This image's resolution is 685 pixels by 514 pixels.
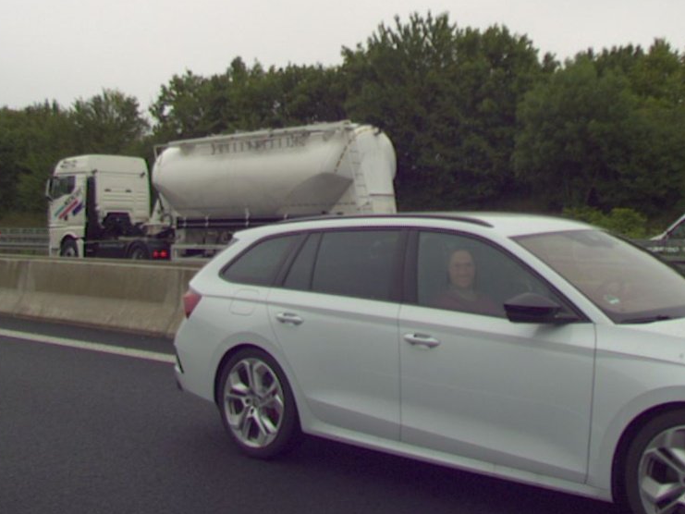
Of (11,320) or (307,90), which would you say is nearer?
(11,320)

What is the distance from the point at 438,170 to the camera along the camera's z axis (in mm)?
20268

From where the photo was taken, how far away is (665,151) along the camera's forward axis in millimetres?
45182

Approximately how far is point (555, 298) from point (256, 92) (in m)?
62.4

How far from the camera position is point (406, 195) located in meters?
20.3

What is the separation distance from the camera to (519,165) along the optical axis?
47582mm

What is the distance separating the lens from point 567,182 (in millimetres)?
48267

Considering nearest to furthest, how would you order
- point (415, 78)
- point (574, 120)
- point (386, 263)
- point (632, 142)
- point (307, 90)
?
point (386, 263) < point (632, 142) < point (574, 120) < point (415, 78) < point (307, 90)

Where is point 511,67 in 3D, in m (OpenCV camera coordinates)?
(10.12, -11.06, 54.56)

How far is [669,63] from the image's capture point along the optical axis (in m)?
53.7

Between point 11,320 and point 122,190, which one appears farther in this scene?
point 122,190

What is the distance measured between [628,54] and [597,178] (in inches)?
647

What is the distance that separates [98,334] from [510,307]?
7770 millimetres

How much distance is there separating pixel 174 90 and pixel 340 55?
745 inches

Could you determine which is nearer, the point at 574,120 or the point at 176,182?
the point at 176,182

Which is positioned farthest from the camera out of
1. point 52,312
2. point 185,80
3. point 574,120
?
point 185,80

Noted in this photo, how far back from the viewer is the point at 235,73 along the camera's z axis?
6985cm

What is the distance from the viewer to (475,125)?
52.6 m

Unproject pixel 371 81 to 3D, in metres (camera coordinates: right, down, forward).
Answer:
(1.93, -11.22, 60.01)

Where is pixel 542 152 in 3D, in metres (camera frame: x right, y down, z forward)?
(10.03, -5.08, 45.92)

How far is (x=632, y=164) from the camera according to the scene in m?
44.8

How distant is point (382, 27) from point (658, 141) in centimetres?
2064

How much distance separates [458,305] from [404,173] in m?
15.2
